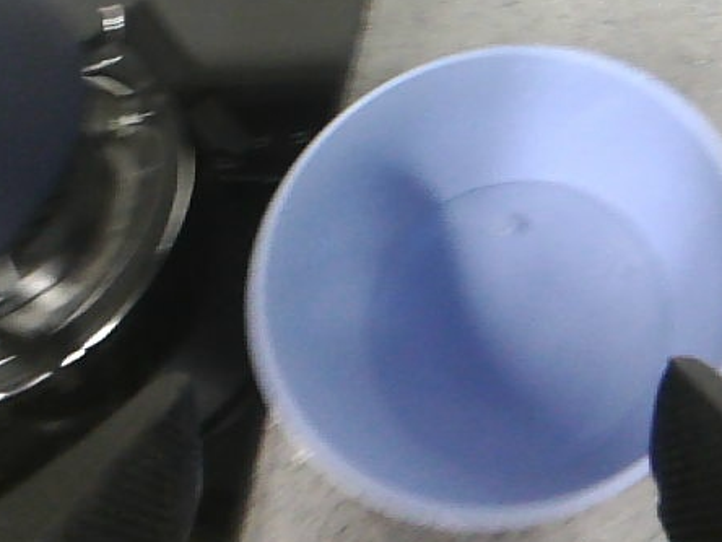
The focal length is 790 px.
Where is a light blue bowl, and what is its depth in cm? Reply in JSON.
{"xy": [491, 253], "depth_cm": 30.0}
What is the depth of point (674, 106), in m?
0.253
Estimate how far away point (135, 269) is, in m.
0.339
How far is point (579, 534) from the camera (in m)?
0.259
